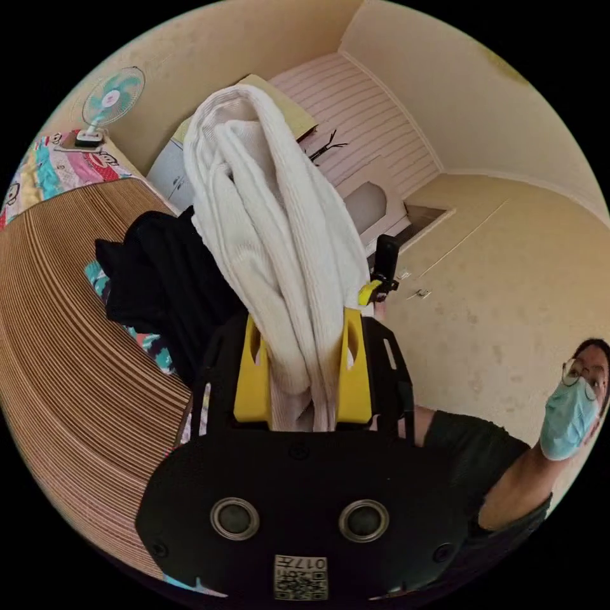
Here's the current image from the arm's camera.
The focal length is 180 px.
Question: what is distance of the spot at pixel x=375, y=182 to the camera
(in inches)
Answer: 78.5 inches

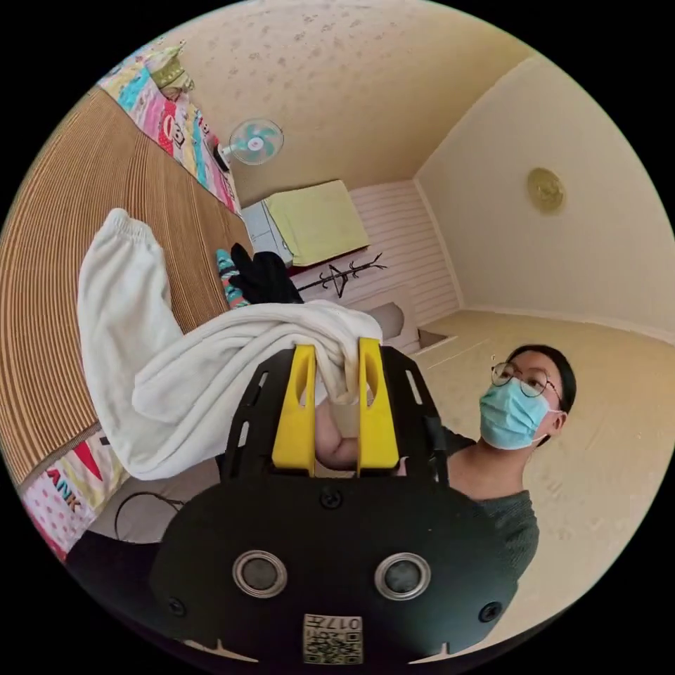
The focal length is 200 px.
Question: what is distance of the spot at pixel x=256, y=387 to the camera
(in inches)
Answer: 3.4 inches

